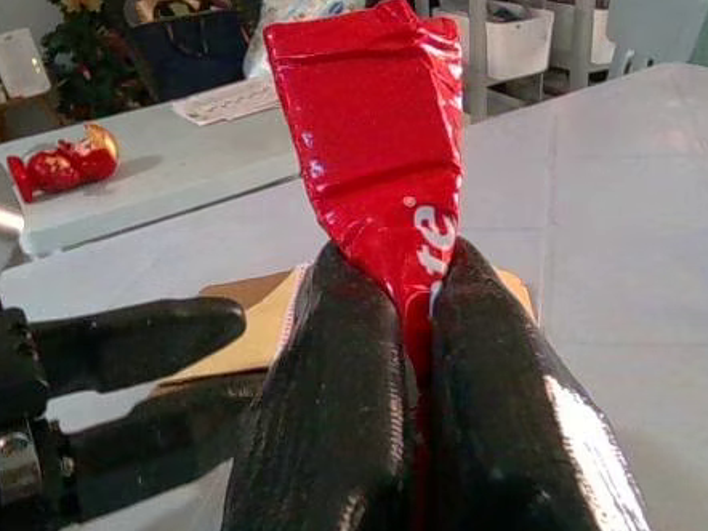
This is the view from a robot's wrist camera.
### whats closer to the camera the spot at (178, 512) or the red wrapper at (375, 152)
The red wrapper at (375, 152).

### Is the gap between the camera and the spot at (506, 347) smaller than 30 mm? Return a boolean.
False

### 200 mm: is the spot at (309, 87) farther than that from the camera? Return a boolean.
False

### Is the spot at (489, 315) nearer the camera than the spot at (521, 186), or is it the reverse?
The spot at (489, 315).

### Does the spot at (391, 32) fall at a range of less than 60 mm from the camera? Return a boolean.
False

### Say how far the spot at (506, 347) is from the spot at (489, 315). Measure in mm.
About 5 mm.

